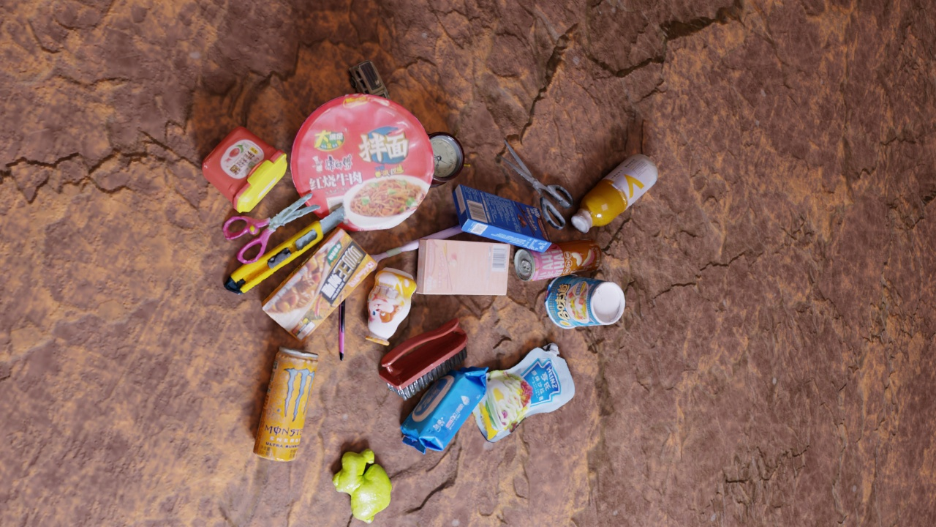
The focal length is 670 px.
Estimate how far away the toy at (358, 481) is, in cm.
97.6
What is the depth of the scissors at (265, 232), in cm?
89.7
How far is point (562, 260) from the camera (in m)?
1.099
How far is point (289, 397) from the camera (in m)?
0.880
